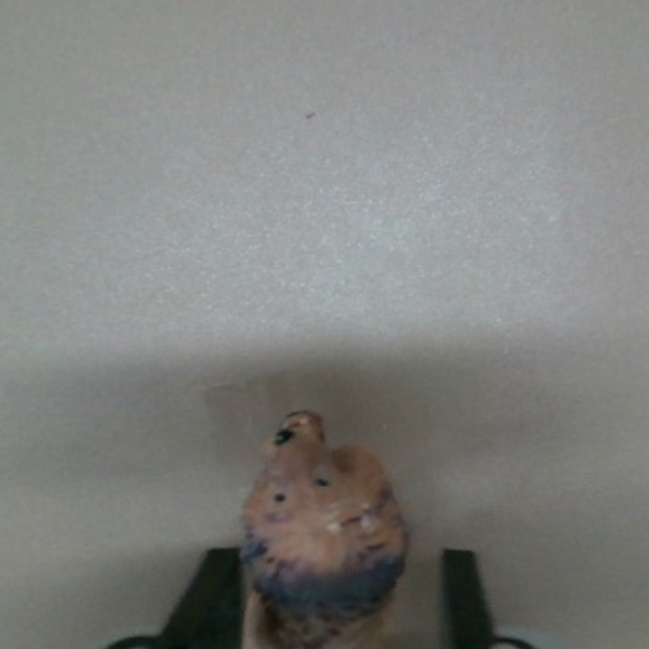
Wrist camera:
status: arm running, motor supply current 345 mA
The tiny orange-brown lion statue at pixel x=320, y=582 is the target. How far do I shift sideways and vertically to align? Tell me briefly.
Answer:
0.2cm left and 1.3cm up, roughly.
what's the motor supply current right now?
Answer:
345 mA
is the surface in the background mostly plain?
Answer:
yes, it's mostly plain
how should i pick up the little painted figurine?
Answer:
grip it gently around its widest part so you don't scratch the paint or drop it.
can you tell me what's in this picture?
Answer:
a small orange-brown animal-like figurine with dark bluish markings sits between two dark gripper fingers, against a plain greyish-beige surface.
